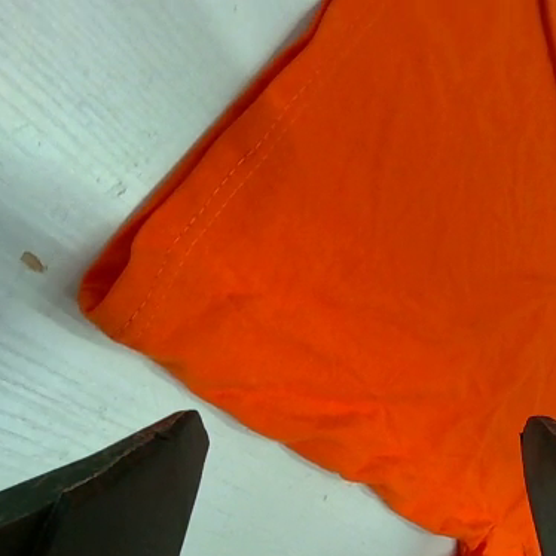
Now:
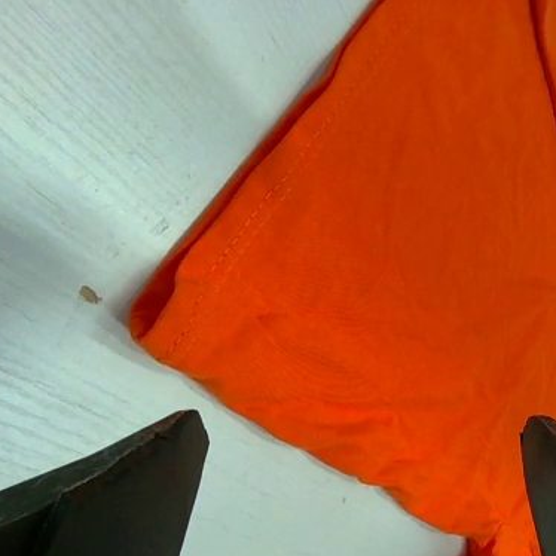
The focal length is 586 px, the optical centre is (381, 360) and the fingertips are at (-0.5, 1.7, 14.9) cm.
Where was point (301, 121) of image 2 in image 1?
[277, 81]
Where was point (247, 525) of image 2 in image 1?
[217, 521]
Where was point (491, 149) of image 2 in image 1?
[489, 128]
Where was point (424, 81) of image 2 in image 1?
[417, 46]
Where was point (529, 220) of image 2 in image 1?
[530, 208]
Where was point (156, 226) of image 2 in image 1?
[111, 189]
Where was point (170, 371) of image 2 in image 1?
[126, 351]
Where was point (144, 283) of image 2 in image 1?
[97, 252]
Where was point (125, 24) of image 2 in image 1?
out of view
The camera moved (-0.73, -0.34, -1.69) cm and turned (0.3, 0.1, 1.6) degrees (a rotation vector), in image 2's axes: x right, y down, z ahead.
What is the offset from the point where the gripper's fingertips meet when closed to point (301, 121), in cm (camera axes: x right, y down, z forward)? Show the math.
In image 1: (277, 81)
Lens distortion: small
With the camera's turn undone = (277, 81) rotated by (-0.3, -0.1, -1.6) degrees = (269, 88)
Disparity in y = 88 - 121 = -33 px
Pixels from centre = 88 - 360 = -272 px
Depth = (focal length × move down - pixels from centre × move ahead) / disparity = (586 × (-0.34) - (-272) × (-1.69)) / (-33) = (-199.24 - 459.68) / (-33) = -658.92 / (-33) = 20.0 cm
Right of the camera = (x - centre x) × depth / focal length = (301 - 381) × 20.0 / 586 = -2.7 cm
Down from the camera = (y - centre y) × depth / focal length = (121 - 360) × 20.0 / 586 = -8.2 cm
Offset = (right, down, depth) - fingertips = (-2.7, -8.2, 20.0) - (-0.5, 1.7, 14.9) = (-2.2, -9.9, 5.1) cm
Between the fingers? no
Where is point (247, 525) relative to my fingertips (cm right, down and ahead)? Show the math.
In image 1: (217, 521)
Lens distortion: small
With the camera's turn undone = (217, 521) rotated by (-0.3, -0.1, -1.6) degrees = (220, 529)
Disparity in x = 220 - 247 = -27 px
Pixels from centre = 220 - 381 = -161 px
Depth = (focal length × move right - pixels from centre × move ahead) / disparity = (586 × (-0.73) - (-161) × (-1.69)) / (-27) = (-427.78 - 272.09) / (-27) = -699.87 / (-27) = 25.9 cm
Right of the camera = (x - centre x) × depth / focal length = (247 - 381) × 25.9 / 586 = -5.9 cm
Down from the camera = (y - centre y) × depth / focal length = (525 - 360) × 25.9 / 586 = 7.3 cm
Offset = (right, down, depth) - fingertips = (-5.9, 7.3, 25.9) - (-0.5, 1.7, 14.9) = (-5.4, 5.6, 11.0) cm
Between the fingers? no
